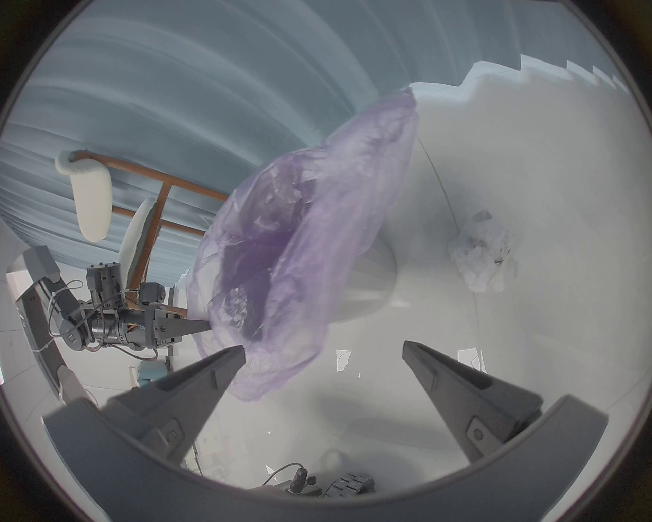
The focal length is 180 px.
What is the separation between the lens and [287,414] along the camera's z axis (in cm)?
41.2

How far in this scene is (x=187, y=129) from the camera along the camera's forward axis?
321mm

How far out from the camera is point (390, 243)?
0.34 metres

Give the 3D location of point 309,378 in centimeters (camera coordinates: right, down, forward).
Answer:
(-3.6, 29.2, 39.5)

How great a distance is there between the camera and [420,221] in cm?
30.5

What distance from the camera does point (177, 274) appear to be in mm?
1797

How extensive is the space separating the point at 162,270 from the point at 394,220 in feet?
7.73

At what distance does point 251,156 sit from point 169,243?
3.593 ft

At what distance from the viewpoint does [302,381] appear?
40.8 cm

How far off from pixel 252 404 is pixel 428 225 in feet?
2.62

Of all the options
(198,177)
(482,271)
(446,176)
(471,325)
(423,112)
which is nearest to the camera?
(482,271)

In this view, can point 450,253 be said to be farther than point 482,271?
Yes

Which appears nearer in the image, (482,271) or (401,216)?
(482,271)

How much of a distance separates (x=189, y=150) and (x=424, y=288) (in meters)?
0.76

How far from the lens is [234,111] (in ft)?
1.18

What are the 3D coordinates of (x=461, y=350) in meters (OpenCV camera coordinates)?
(0.221, 0.141, 0.219)

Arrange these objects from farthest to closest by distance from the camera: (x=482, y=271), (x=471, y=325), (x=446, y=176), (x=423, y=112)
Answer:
(x=423, y=112) → (x=446, y=176) → (x=471, y=325) → (x=482, y=271)

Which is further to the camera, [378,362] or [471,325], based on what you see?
[378,362]

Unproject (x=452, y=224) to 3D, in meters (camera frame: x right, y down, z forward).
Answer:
(0.227, -0.066, 0.265)

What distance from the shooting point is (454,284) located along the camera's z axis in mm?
249

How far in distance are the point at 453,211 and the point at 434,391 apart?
31.4 cm

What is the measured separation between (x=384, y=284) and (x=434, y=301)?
0.09 metres

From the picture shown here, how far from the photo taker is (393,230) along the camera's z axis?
0.34 metres
